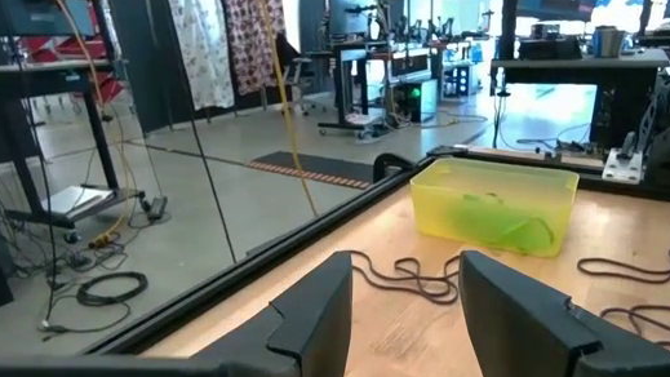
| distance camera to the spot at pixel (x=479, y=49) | 5.15 m |
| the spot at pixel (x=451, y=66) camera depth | 5.15 m |
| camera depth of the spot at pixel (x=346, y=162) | 3.67 m |
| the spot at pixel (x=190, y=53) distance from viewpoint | 5.03 m |
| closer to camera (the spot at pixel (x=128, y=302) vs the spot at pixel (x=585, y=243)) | the spot at pixel (x=585, y=243) |
